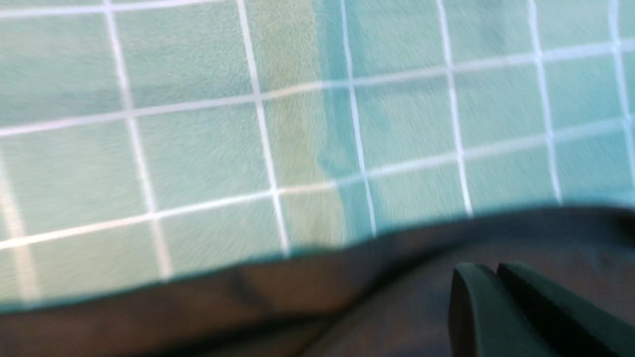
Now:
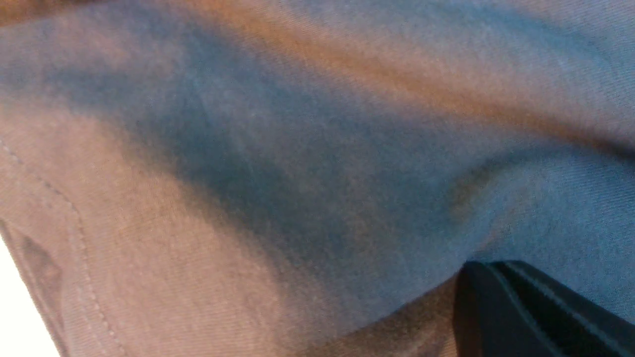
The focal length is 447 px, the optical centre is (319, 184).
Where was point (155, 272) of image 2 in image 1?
out of view
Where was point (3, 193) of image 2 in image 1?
out of view
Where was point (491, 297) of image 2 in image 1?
on the gripper
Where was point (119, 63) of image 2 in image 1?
out of view
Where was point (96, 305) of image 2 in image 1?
out of view
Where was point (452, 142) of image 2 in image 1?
out of view
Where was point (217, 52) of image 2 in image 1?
out of view
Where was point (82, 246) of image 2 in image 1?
out of view
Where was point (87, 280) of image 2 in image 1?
out of view
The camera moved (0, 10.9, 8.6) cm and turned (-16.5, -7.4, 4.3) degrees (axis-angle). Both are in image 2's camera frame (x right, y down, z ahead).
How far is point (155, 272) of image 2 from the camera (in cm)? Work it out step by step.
Match in image 1: out of view, so can't triangulate
Depth: about 11.8 cm
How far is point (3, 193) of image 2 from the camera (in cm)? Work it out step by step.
Match in image 1: out of view, so can't triangulate
Depth: about 11.8 cm
